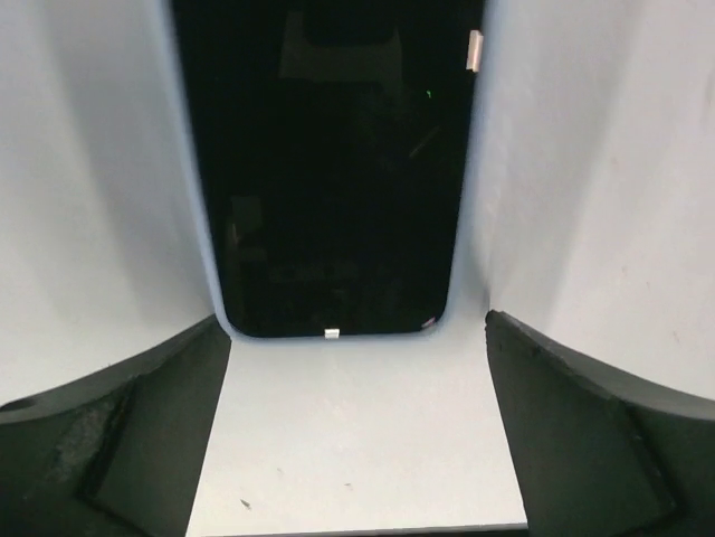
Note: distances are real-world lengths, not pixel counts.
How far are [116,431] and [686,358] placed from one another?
8.03 inches

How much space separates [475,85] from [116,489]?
124mm

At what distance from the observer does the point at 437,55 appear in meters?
0.112

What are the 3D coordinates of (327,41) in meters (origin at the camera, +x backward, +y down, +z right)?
(-0.109, -0.058, -0.008)

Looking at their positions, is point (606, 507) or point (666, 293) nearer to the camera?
point (606, 507)

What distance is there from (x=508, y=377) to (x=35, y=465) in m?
0.110

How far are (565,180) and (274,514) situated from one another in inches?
8.16

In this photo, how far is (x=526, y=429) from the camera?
0.370ft

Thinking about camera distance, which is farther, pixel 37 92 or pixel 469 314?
pixel 469 314

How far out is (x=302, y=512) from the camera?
0.224 meters

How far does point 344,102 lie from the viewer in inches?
4.62

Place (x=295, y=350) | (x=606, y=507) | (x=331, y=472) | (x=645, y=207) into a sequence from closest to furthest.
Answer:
(x=606, y=507) < (x=645, y=207) < (x=295, y=350) < (x=331, y=472)

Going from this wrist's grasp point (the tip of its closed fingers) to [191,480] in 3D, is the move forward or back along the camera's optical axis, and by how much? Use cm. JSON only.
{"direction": "back", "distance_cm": 3.2}

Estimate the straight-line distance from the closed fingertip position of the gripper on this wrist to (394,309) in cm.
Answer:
1.6

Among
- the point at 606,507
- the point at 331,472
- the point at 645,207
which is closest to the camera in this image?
the point at 606,507

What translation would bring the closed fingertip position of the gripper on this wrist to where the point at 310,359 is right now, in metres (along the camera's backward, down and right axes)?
(-0.018, 0.016, -0.018)

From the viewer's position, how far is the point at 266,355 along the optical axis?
165mm

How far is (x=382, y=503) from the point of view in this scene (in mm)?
223

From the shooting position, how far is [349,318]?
6.14 inches

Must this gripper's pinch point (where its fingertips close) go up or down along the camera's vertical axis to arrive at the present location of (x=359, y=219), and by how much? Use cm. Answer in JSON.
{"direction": "up", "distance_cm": 3.4}

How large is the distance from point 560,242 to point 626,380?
67mm

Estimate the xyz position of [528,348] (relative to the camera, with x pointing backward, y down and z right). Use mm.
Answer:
(-110, 19, 43)

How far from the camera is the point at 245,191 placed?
0.424 feet

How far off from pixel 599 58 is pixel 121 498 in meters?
0.152

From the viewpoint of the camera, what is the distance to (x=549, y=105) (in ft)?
0.396

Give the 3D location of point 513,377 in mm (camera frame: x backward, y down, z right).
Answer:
(-122, 30, 42)

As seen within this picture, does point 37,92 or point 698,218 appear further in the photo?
point 698,218
